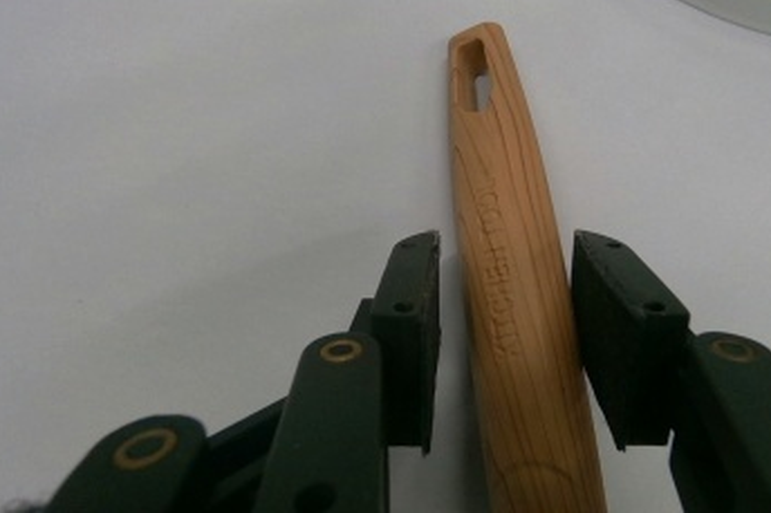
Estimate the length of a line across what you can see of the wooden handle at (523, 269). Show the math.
Physical size ~ 1.9 cm
Edges: (464, 278), (563, 264)
Apparent size = sqrt((563 - 464)**2 + (278 - 264)**2) = 100 px
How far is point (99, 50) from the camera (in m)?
0.125
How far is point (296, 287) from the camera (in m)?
0.112
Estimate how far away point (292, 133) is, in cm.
12.3
